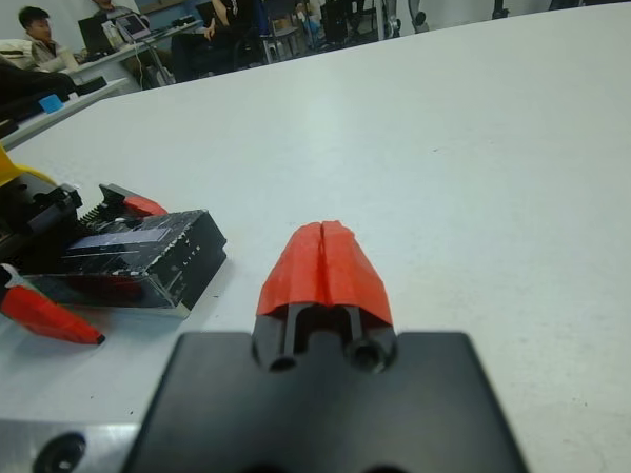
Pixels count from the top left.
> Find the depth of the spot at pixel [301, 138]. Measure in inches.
12.0 inches
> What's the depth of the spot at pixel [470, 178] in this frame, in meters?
0.193 meters
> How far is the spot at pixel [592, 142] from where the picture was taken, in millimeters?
190 millimeters
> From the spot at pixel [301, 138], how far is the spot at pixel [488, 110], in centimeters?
15.9 centimeters
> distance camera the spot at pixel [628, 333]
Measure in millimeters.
103 millimeters
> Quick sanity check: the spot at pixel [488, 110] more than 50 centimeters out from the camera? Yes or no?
No
